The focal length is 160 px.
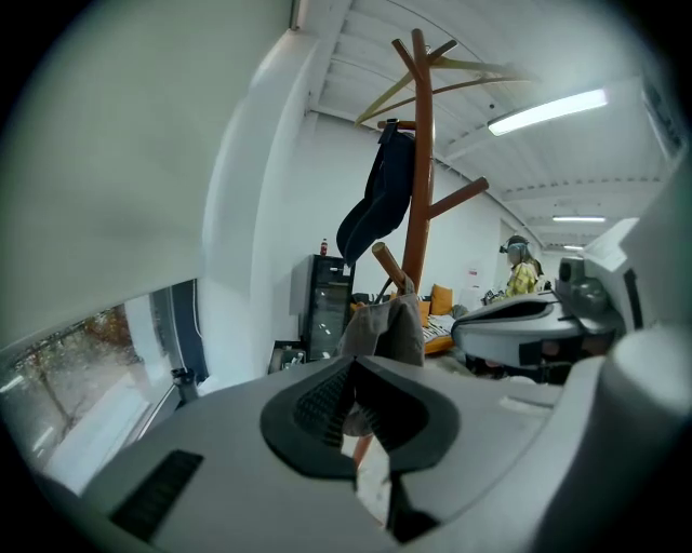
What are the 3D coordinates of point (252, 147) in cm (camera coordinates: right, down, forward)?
(-40.8, -54.9, 53.0)

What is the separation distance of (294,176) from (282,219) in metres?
0.474

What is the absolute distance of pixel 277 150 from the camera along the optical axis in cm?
67.0

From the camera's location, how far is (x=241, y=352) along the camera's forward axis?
650 mm

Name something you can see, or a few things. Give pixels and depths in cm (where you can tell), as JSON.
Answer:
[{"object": "lit ceiling strip", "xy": [547, 110]}, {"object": "window", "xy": [71, 373]}, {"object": "black cabinet", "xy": [324, 305], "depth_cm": 147.5}]

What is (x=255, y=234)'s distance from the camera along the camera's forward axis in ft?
2.027

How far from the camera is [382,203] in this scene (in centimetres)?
22.8

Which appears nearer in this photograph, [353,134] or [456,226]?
[353,134]

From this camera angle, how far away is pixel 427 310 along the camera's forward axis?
2500mm

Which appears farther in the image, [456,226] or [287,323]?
[456,226]

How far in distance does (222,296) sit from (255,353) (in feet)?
1.243

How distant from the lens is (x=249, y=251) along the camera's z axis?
60.4 centimetres

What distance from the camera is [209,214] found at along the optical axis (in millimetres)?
521

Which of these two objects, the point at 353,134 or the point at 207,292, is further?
the point at 353,134

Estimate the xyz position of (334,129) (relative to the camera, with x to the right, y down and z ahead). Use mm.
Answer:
(-158, -1707, 1513)

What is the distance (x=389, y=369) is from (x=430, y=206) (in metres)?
0.226

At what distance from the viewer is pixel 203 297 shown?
21.99 inches

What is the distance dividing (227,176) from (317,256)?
3.030ft
